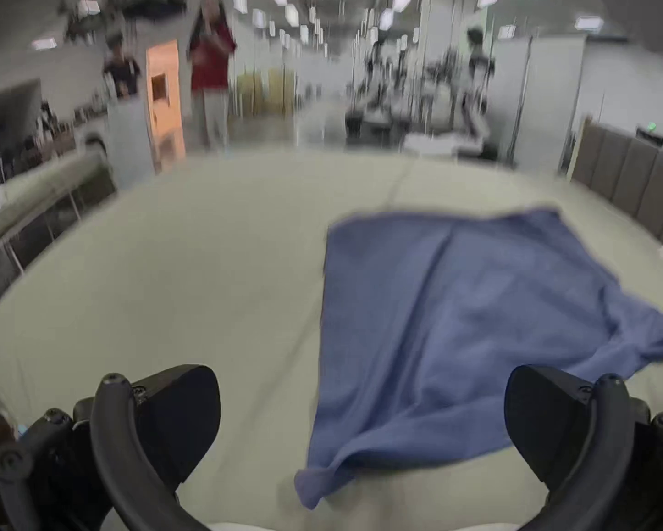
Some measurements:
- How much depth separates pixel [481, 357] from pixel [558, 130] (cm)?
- It's 152.8 centimeters farther away.
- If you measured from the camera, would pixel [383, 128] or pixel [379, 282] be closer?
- Pixel [379, 282], I think.
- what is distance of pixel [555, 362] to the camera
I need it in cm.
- The depth is 22.5 centimeters.
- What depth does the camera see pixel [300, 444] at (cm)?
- The camera is 19.9 centimeters from pixel [300, 444].
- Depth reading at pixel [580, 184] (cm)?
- Looks like 85.1 centimeters.
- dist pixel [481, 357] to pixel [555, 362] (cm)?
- I get 10.7 centimeters.
